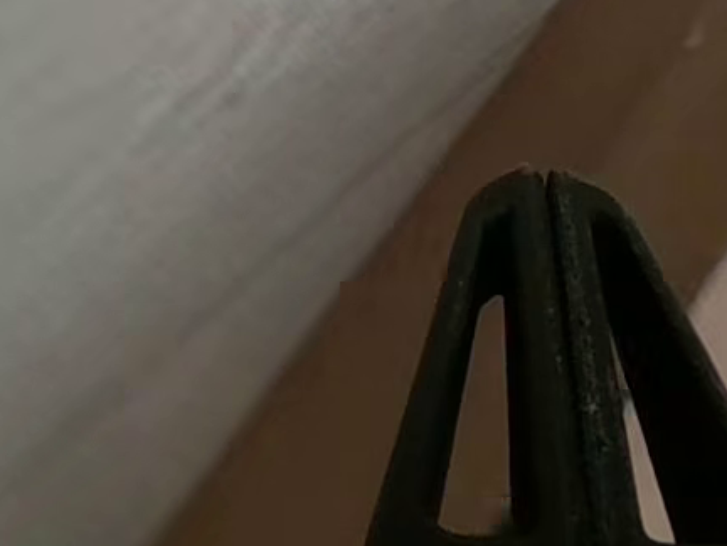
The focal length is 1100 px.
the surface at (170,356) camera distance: 38 cm
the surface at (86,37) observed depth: 33 cm
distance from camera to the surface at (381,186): 37 cm
